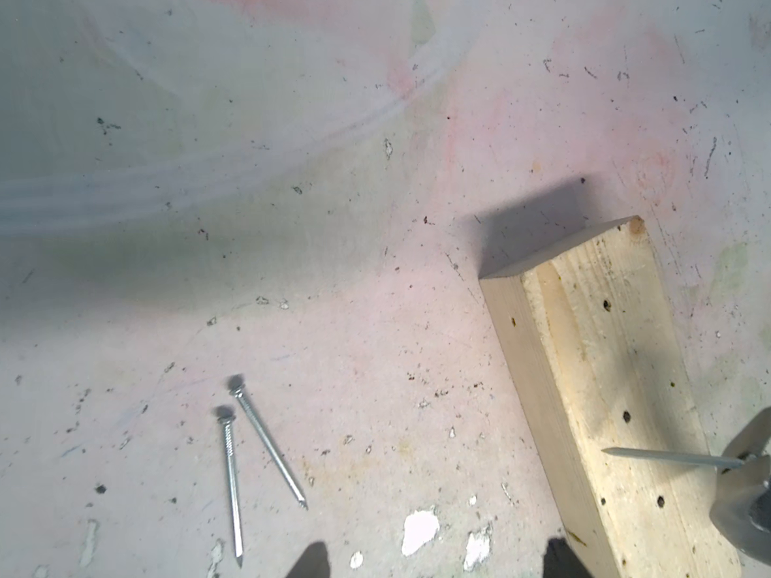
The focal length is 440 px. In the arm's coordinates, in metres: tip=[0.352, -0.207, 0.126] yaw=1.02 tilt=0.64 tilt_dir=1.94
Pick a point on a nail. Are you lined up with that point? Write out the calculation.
Nail: pixel (670, 457)
Going straight down, the gripper lands at: (334, 427)
Gap right in the image ~ 0.156 m
Gap up in the image ~ -0.021 m
Image right, in the arm's axes = (cos(yaw), sin(yaw)) = (cos(1.02), sin(1.02)) = (0.523, 0.852)
Image up, in the arm's axes = (-sin(yaw), cos(yaw)) = (-0.852, 0.523)
Move = gap right * image right + gap up * image up = 0.156 * (0.523, 0.852) + (-0.021) * (-0.852, 0.523) = (0.099, 0.122) m
New position = tip + move = (0.352, -0.207) + (0.099, 0.122) = (0.451, -0.085) m
Length of the move = sqrt(0.099**2 + 0.122**2) = 0.157 m
Lined up (within 0.02 m)? 0.157 >= 0.02, so no
